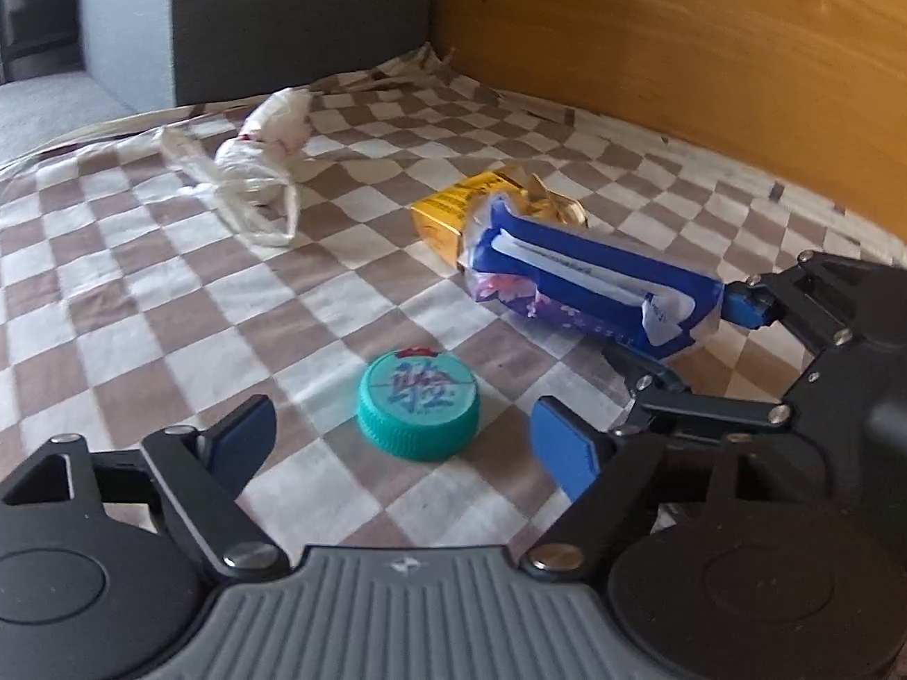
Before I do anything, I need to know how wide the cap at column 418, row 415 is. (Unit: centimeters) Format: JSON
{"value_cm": 4.7}
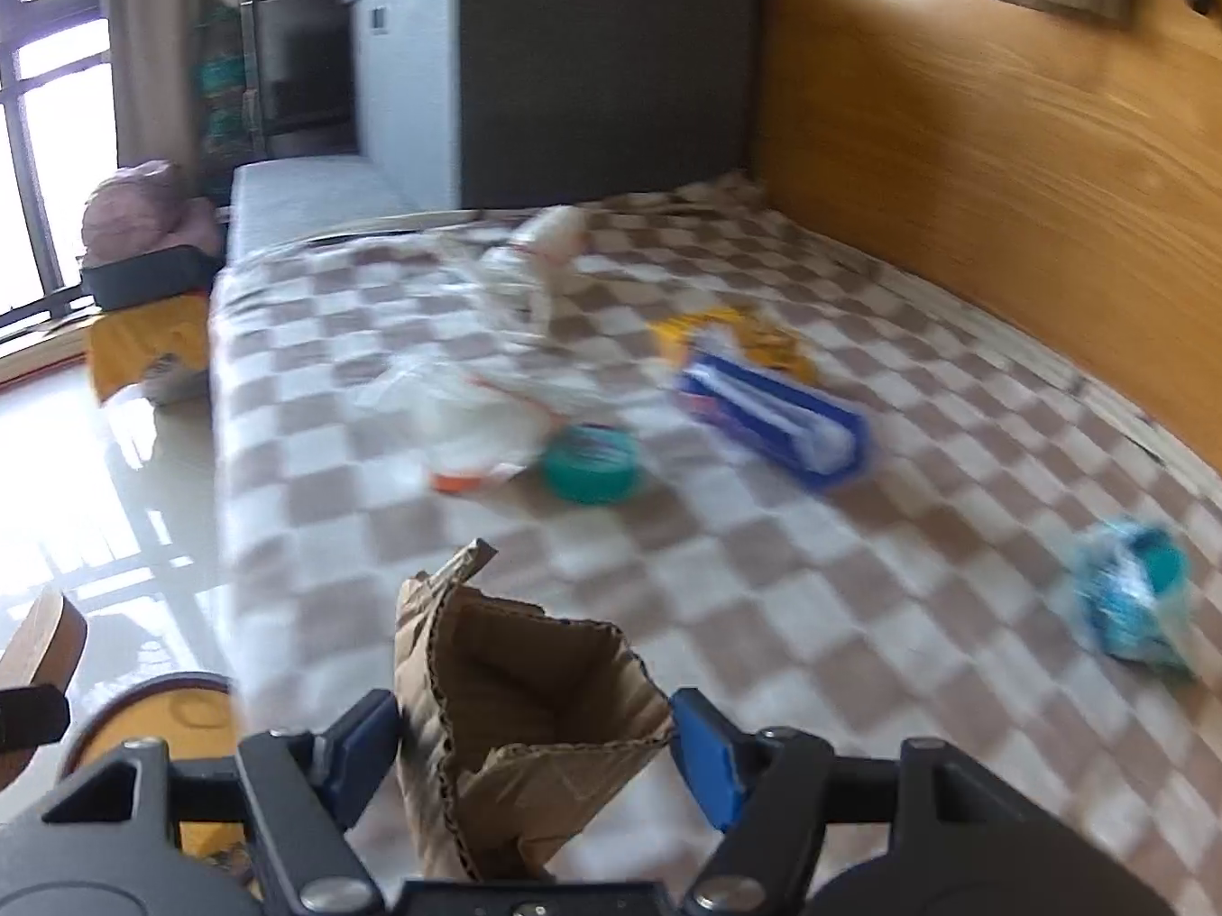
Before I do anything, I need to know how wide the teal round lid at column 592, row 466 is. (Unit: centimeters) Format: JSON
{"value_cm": 5.2}
